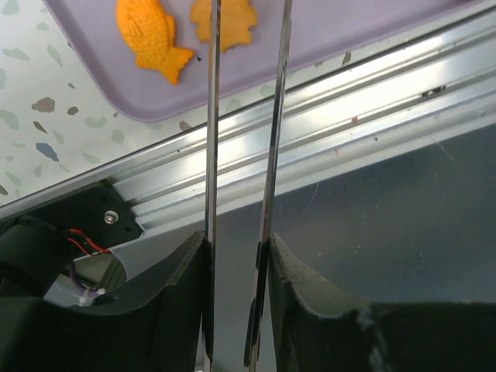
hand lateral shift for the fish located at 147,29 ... left 61 millimeters
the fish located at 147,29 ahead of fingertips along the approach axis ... 132 millimeters
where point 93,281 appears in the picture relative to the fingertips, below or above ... below
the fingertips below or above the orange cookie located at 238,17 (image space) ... below
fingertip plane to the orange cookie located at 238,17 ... 136 millimeters
